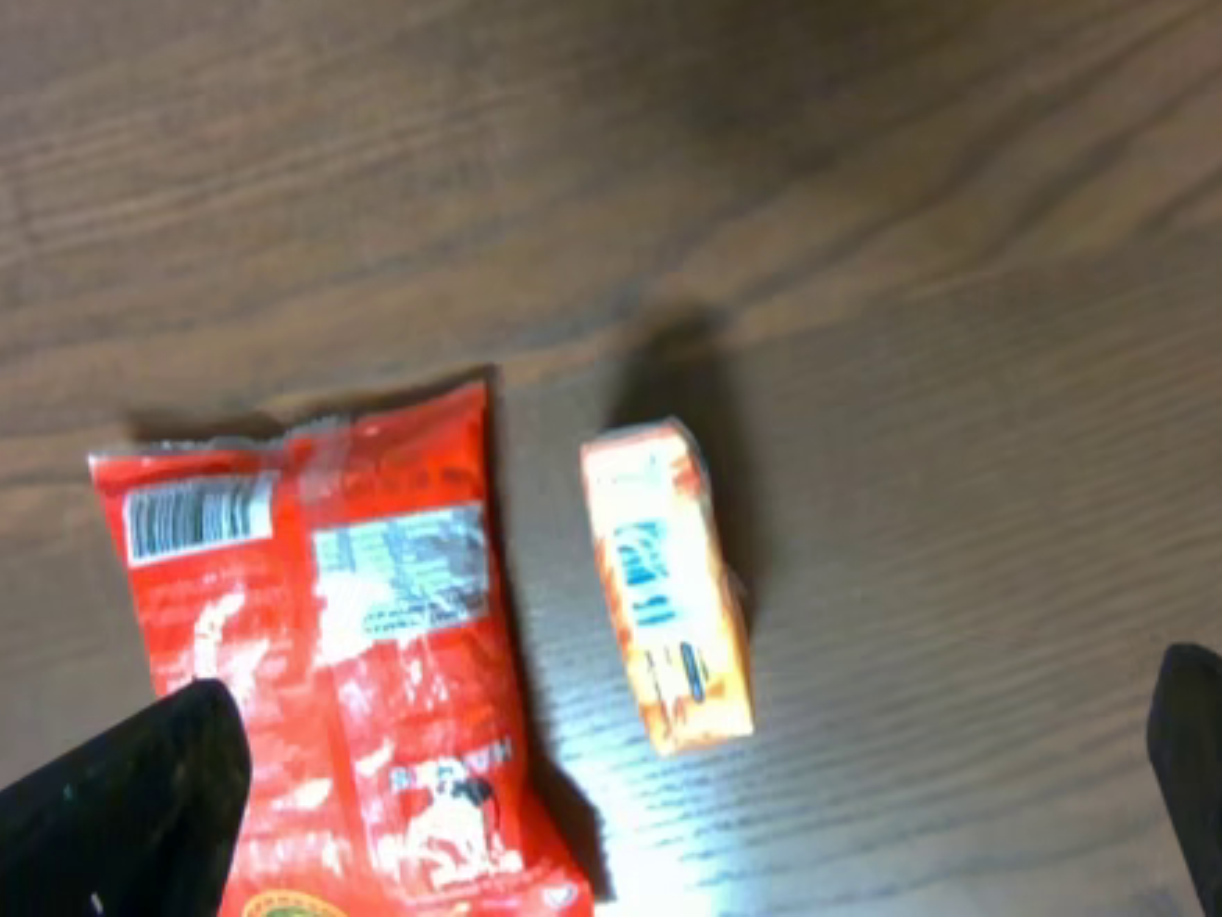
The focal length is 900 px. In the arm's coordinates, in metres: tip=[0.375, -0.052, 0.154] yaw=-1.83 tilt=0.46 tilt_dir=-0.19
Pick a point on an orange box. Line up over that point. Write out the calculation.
Orange box: pixel (667, 582)
Going straight down, the gripper lands at: (694, 579)
Error right in the image ≈ -0.006 m
Error up in the image ≈ -0.001 m
Image right, in the arm's axes = (cos(yaw), sin(yaw)) = (cos(-1.83), sin(-1.83)) = (-0.256, -0.967)
Image up, in the arm's axes = (-sin(yaw), cos(yaw)) = (0.967, -0.256)
Move = error right × image right + error up × image up = -0.006 × (-0.256, -0.967) + (-0.001) × (0.967, -0.256) = (0.001, 0.006) m
Target = tip + move = (0.375, -0.052) + (0.001, 0.006) = (0.376, -0.046) m
Distance to move = √(0.001² + 0.006²) = 0.006 m
Lined up to begin with (within 0.02 m)? 0.006 < 0.02, so yes
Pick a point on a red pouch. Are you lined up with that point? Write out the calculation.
Red pouch: pixel (304, 543)
Going straight down, the gripper lands at: (694, 579)
Error right in the image ≈ -0.101 m
Error up in the image ≈ 0.005 m
Image right, in the arm's axes = (cos(yaw), sin(yaw)) = (cos(-1.83), sin(-1.83)) = (-0.256, -0.967)
Image up, in the arm's axes = (-sin(yaw), cos(yaw)) = (0.967, -0.256)
Move = error right × image right + error up × image up = -0.101 × (-0.256, -0.967) + 0.005 × (0.967, -0.256) = (0.031, 0.096) m
Target = tip + move = (0.375, -0.052) + (0.031, 0.096) = (0.406, 0.044) m
Distance to move = √(0.031² + 0.096²) = 0.101 m
Lined up (within 0.02 m)? 0.101 ≥ 0.02, so no
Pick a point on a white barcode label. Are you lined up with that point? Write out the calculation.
White barcode label: pixel (193, 515)
Going straight down, the gripper lands at: (694, 579)
Error right in the image ≈ -0.131 m
Error up in the image ≈ 0.012 m
Image right, in the arm's axes = (cos(yaw), sin(yaw)) = (cos(-1.83), sin(-1.83)) = (-0.256, -0.967)
Image up, in the arm's axes = (-sin(yaw), cos(yaw)) = (0.967, -0.256)
Move = error right × image right + error up × image up = -0.131 × (-0.256, -0.967) + 0.012 × (0.967, -0.256) = (0.045, 0.124) m
Target = tip + move = (0.375, -0.052) + (0.045, 0.124) = (0.420, 0.072) m
Distance to move = √(0.045² + 0.124²) = 0.132 m
Lined up (within 0.02 m)? 0.132 ≥ 0.02, so no
